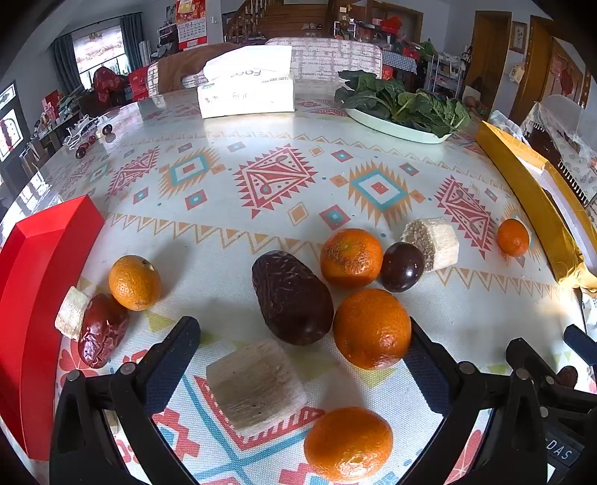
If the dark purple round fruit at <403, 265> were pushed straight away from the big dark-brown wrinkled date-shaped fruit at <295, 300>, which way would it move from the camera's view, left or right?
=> right
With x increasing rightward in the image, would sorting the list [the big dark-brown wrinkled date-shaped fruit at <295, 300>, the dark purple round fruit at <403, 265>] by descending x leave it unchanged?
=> no
